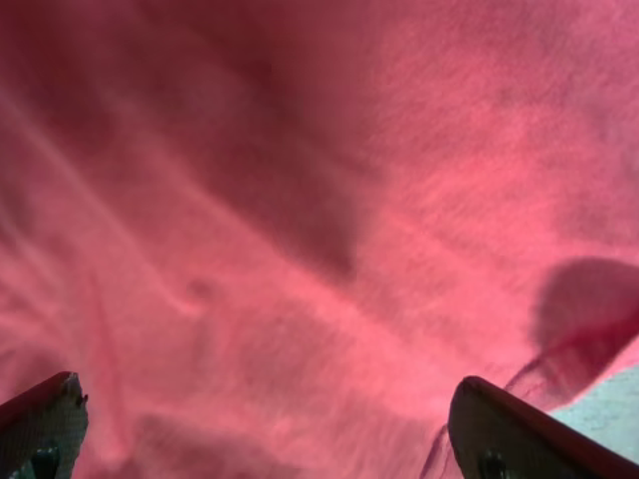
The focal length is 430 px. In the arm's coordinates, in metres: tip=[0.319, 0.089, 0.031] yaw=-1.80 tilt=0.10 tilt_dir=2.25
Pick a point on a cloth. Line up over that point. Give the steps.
Cloth: at (272, 228)
Spot straight below the gripper: (276, 282)
Error right in the picture: about -0.001 m
Error up in the picture: about 0.019 m
Picture right, in the arm's axes = (cos(yaw), sin(yaw)) = (cos(-1.80), sin(-1.80)) = (-0.227, -0.974)
Picture up, in the arm's axes = (-sin(yaw), cos(yaw)) = (0.974, -0.227)
Move = error right * picture right + error up * picture up = -0.001 * (-0.227, -0.974) + 0.019 * (0.974, -0.227) = (0.019, -0.003) m
New position = tip + move = (0.319, 0.089) + (0.019, -0.003) = (0.338, 0.086) m
Length of the move = sqrt(0.019^2 + (-0.003)^2) = 0.019 m
Lined up before moving (within 0.02 m)? 0.019 < 0.02, so yes
